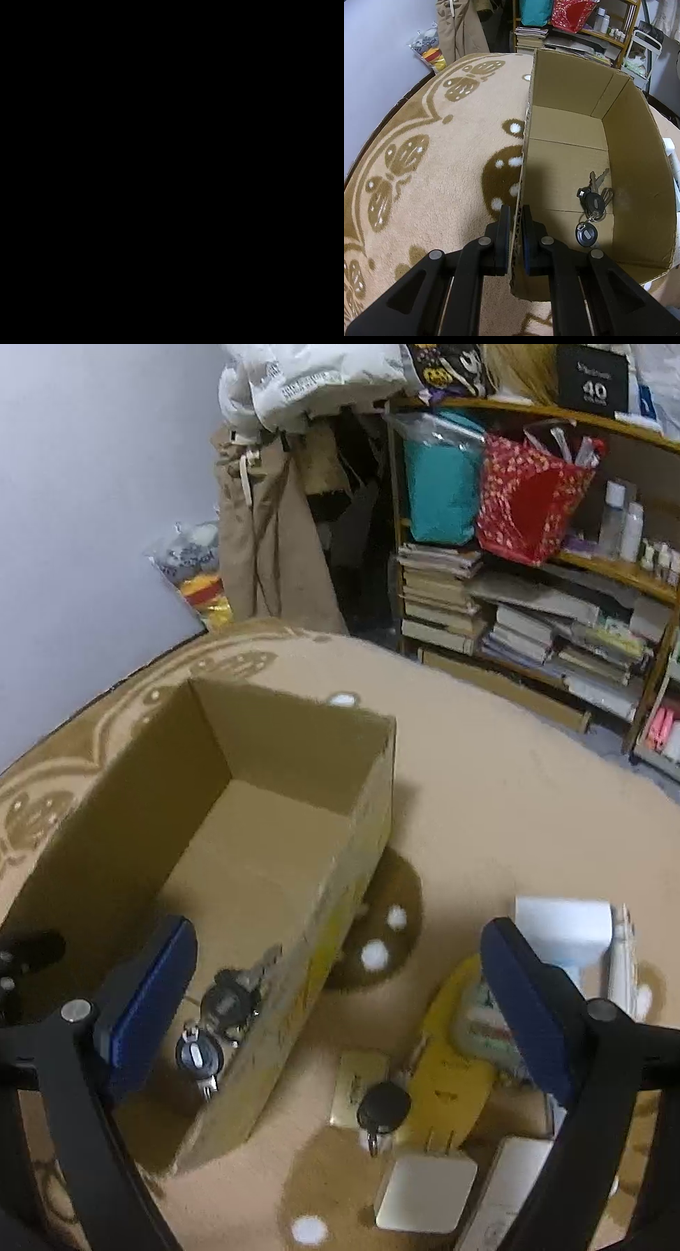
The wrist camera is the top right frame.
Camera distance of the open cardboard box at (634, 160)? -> 15.5 cm.
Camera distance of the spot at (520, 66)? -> 33.8 cm.
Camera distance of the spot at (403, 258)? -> 16.1 cm.
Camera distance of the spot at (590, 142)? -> 22.5 cm.
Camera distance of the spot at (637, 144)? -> 14.9 cm.
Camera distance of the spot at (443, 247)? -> 17.1 cm.
